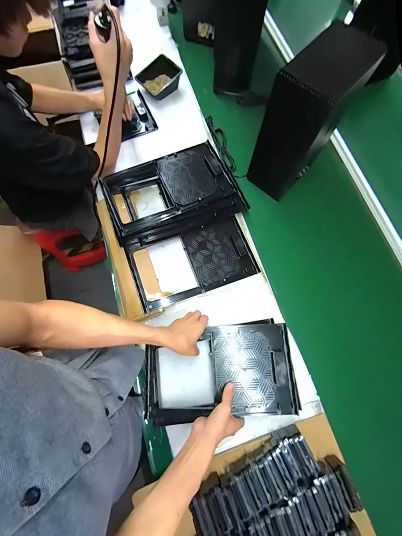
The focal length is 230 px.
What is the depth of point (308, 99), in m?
0.558
